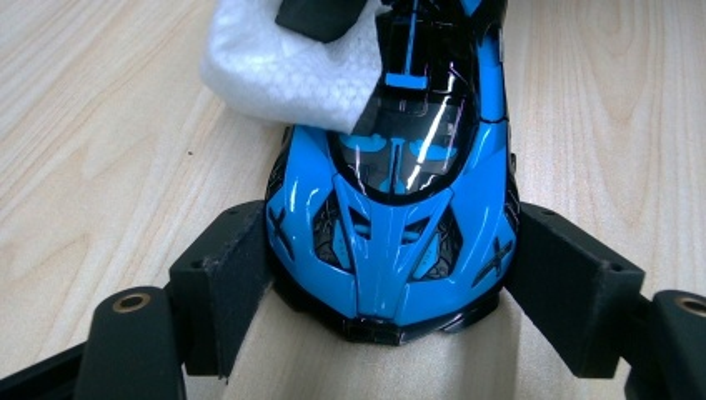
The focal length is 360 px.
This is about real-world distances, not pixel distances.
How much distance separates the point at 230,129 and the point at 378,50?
0.233ft

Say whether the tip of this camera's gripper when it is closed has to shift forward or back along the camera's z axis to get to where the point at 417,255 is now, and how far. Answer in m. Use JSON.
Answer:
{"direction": "back", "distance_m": 0.033}

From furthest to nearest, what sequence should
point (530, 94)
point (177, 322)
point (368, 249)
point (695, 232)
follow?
point (530, 94)
point (695, 232)
point (368, 249)
point (177, 322)

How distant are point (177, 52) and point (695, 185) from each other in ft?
0.669

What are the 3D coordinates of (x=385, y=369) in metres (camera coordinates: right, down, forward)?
(0.009, 0.046, 0.098)

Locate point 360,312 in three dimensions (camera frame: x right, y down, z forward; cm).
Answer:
(0.2, 2.4, 7.9)

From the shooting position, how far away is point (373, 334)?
3.15 inches

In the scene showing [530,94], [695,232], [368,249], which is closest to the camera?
[368,249]

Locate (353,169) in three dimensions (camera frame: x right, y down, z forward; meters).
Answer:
(0.000, -0.008, 0.088)

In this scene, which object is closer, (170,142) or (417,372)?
(417,372)

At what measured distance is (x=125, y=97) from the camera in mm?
143

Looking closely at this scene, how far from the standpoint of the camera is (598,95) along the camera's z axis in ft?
0.466

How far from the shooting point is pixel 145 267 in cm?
11.1

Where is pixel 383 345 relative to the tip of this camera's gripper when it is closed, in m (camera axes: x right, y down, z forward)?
(-0.001, 0.033, -0.013)

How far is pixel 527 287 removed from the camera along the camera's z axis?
8.3cm

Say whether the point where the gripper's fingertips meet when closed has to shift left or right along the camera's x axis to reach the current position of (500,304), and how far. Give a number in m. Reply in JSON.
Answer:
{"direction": "right", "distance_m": 0.033}

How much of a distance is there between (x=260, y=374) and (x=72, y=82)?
5.51 inches

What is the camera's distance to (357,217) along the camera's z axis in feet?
0.275

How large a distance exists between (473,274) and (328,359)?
4.7 centimetres

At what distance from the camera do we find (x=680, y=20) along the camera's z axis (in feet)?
0.532

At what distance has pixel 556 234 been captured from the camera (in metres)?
0.074

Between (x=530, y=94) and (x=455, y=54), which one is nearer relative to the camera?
(x=455, y=54)

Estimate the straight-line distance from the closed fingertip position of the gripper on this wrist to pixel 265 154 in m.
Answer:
0.050

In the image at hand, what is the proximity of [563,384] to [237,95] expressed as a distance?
4.54 inches

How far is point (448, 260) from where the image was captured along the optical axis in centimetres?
8.1

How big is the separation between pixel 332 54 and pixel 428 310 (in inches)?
2.56

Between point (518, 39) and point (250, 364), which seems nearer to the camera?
point (250, 364)
